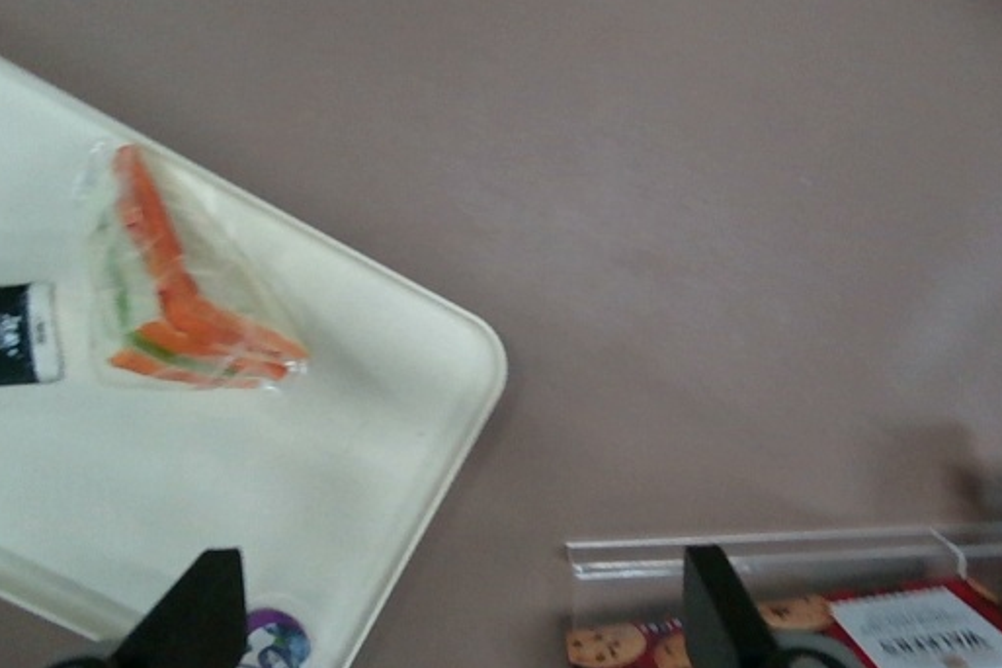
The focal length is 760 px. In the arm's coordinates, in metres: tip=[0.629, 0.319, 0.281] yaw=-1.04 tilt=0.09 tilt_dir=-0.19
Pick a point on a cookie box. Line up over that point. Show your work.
Cookie box: at (862, 639)
Spot straight below the gripper: (475, 358)
Offset right in the image ≈ 0.196 m
Offset up in the image ≈ -0.142 m
Image right, in the arm's axes = (cos(yaw), sin(yaw)) = (cos(-1.04), sin(-1.04)) = (0.506, -0.862)
Image up, in the arm's axes = (-sin(yaw), cos(yaw)) = (0.862, 0.506)
Move = offset right × image right + offset up × image up = 0.196 × (0.506, -0.862) + (-0.142) × (0.862, 0.506) = (-0.023, -0.241) m
Goal = tip + move = (0.629, 0.319) + (-0.023, -0.241) = (0.606, 0.078) m
Length of the move = √((-0.023)² + (-0.241)²) = 0.242 m
Lined up before the move (within 0.02 m)? 0.242 ≥ 0.02, so no
